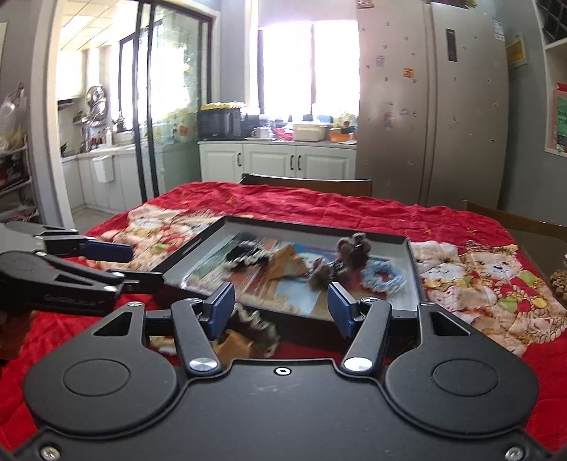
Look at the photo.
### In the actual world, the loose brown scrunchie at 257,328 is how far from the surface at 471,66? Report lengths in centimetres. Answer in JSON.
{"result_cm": 159.3}

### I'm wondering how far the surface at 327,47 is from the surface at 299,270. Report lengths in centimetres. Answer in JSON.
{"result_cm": 226.9}

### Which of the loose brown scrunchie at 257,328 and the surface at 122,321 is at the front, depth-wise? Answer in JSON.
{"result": "surface at 122,321"}

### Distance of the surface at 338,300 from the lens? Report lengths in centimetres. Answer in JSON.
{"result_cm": 10.9}

